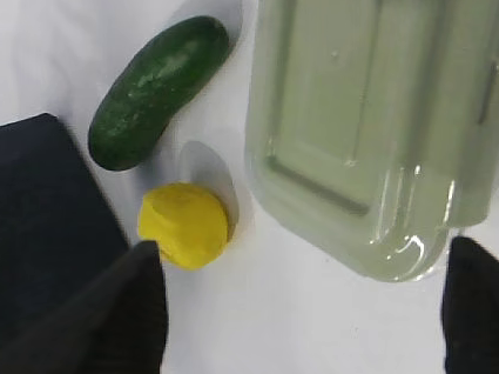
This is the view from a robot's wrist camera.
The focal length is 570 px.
What would you say the width of the cucumber is? (Unit: cm) Just the number.
4.0
Tell me the width of the lemon in the real world. (Unit: cm) Just the number.
5.6
Guess how far the cucumber is from the lens. (Unit: cm) Just the number.
32.5
